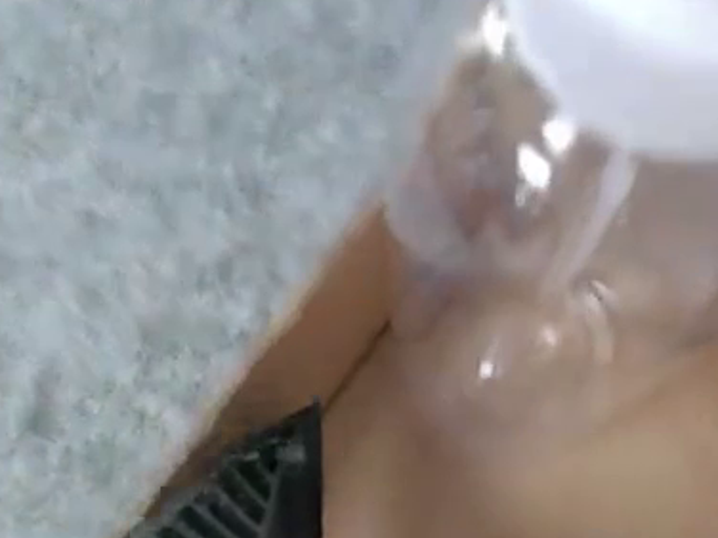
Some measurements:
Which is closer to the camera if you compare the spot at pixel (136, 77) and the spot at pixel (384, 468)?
spot at pixel (384, 468)

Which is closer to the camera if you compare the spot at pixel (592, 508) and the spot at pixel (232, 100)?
spot at pixel (592, 508)

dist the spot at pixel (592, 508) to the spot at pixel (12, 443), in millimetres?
134

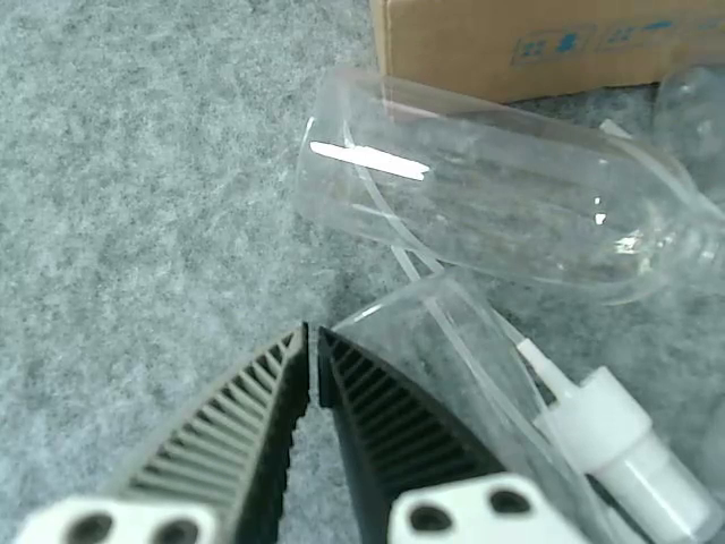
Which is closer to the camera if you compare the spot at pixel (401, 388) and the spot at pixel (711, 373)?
spot at pixel (401, 388)

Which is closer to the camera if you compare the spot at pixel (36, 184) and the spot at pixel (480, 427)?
spot at pixel (480, 427)

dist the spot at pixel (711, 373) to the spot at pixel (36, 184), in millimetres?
229

